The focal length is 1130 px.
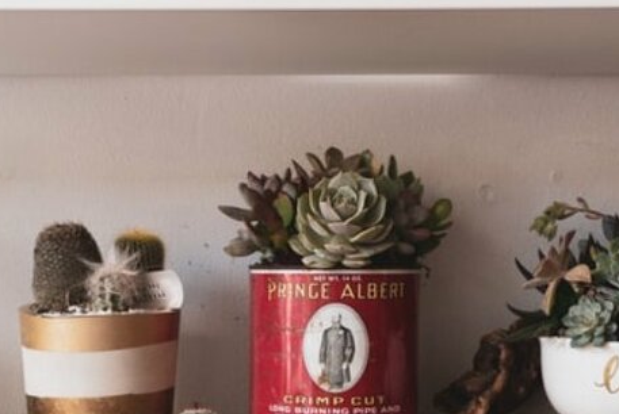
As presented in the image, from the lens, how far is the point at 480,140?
878mm

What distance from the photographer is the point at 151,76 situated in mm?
871

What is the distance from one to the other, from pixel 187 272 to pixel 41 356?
0.16 meters

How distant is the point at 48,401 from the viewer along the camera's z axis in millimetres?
738

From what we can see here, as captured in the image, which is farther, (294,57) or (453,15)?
(294,57)

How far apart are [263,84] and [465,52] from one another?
6.6 inches

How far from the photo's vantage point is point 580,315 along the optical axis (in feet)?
2.44

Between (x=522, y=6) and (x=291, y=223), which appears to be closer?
(x=522, y=6)

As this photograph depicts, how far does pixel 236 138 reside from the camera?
34.3 inches

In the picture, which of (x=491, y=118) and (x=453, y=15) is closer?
(x=453, y=15)

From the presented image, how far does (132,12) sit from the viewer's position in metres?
0.65

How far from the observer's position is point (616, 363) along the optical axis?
73cm

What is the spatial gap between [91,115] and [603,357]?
1.36 feet

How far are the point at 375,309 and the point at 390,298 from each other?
0.01m

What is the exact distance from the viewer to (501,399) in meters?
0.82

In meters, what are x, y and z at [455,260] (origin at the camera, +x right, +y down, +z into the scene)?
(0.11, 0.04, 0.87)

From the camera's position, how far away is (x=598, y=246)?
0.80 meters

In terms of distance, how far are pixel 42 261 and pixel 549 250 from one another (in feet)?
1.17

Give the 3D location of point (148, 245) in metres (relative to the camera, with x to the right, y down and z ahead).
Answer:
(-0.11, 0.03, 0.78)

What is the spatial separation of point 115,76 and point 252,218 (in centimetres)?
18

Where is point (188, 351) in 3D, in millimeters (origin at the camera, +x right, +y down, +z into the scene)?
(-93, 111, 867)
